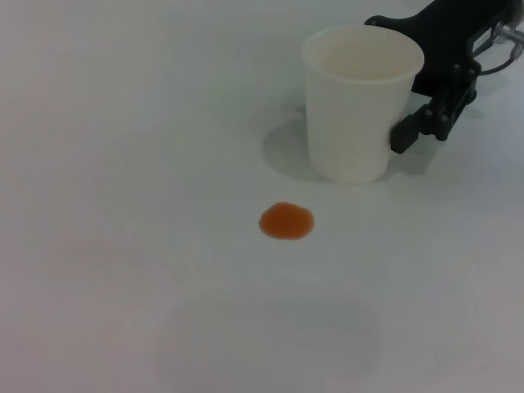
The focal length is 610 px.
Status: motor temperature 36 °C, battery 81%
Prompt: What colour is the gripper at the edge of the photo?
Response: The gripper is black.

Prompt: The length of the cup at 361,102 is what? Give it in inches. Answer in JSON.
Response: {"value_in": 3.9}

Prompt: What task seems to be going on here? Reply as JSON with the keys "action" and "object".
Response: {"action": "holding or moving", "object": "cup"}

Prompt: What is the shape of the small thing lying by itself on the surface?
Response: A rounded, slightly uneven oval

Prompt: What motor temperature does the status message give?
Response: 36 °C

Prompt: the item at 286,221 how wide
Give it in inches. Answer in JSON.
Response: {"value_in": 1.3}

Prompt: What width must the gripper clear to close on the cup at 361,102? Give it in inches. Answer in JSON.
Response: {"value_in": 2.4}

